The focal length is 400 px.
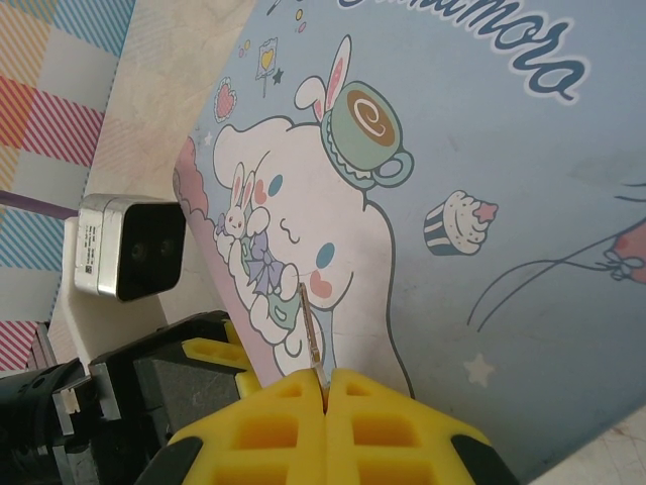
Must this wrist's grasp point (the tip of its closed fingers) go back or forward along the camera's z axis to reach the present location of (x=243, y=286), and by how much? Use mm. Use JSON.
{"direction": "forward", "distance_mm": 46}

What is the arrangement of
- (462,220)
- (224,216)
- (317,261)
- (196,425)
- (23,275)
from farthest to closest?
(23,275) → (224,216) → (317,261) → (462,220) → (196,425)

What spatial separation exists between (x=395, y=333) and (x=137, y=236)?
11.5 centimetres

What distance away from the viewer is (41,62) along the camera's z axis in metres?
0.546

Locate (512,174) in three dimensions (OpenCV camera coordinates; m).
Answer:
(0.041, -0.015, 0.084)

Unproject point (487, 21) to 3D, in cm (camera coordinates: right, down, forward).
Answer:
(4.0, -5.2, 9.3)

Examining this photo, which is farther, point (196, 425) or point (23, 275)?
point (23, 275)

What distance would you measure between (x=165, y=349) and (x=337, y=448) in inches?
4.62

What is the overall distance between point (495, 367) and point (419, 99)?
6.7 cm

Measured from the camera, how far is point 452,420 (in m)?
0.068

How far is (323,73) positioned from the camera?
0.126 meters

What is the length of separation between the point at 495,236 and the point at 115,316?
159 millimetres

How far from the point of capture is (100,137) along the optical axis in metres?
0.550

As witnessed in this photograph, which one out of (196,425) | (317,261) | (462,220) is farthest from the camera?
(317,261)

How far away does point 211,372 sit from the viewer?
0.142 m

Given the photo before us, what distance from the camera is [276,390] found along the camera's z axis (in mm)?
80

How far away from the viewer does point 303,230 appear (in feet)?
0.404

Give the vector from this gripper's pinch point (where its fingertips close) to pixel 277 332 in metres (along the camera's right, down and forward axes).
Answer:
(-0.014, -0.007, 0.032)

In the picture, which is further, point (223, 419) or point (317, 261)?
point (317, 261)

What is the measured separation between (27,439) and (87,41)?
0.590m

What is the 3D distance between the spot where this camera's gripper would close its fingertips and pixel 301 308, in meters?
0.031

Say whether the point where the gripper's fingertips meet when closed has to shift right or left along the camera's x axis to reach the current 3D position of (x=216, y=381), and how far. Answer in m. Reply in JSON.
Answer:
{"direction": "left", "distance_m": 0.038}

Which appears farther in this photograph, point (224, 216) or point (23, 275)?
point (23, 275)

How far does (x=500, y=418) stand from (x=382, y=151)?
0.069 metres

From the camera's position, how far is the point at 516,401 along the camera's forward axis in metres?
0.078

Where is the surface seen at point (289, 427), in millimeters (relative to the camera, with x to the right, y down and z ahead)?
(-5, 33, 72)

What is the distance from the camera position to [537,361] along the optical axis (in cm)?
7.6
